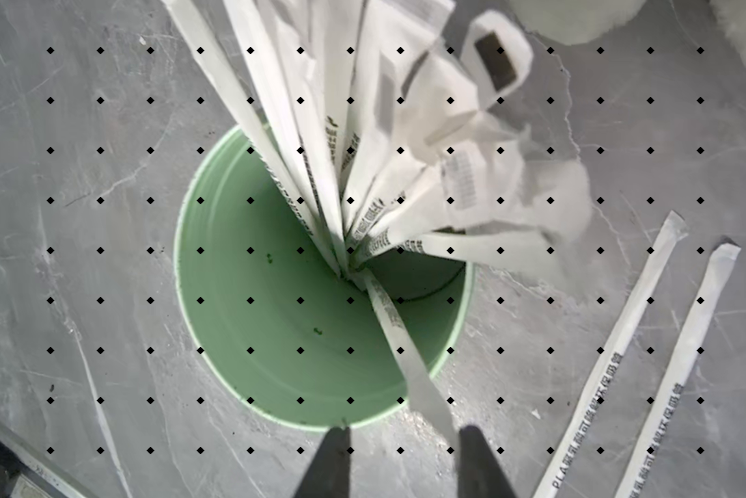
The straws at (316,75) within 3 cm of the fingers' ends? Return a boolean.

false

